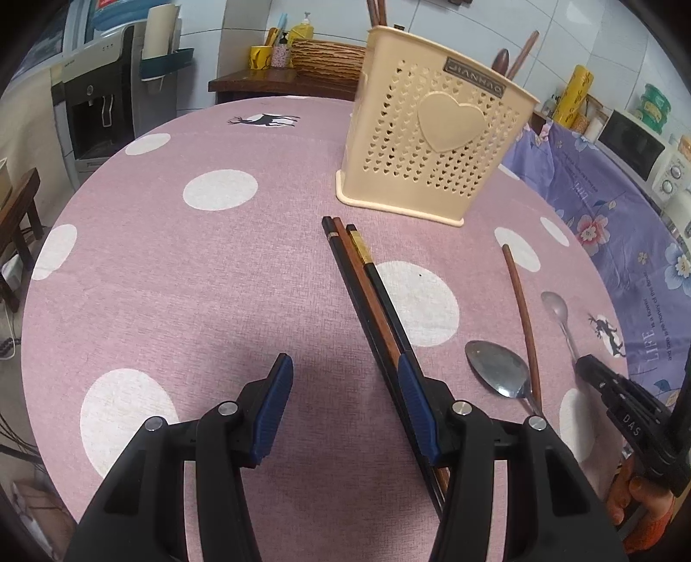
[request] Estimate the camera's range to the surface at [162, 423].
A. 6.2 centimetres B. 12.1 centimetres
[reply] A
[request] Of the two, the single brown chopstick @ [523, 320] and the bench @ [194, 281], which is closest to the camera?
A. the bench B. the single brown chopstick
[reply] A
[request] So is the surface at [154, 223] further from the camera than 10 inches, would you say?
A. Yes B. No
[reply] B
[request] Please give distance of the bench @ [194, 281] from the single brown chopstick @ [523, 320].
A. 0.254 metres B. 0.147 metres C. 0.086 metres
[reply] A
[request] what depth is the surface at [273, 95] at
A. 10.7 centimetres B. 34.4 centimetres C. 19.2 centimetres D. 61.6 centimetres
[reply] D
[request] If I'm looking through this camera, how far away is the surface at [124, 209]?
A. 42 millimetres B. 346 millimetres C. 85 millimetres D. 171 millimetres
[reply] D
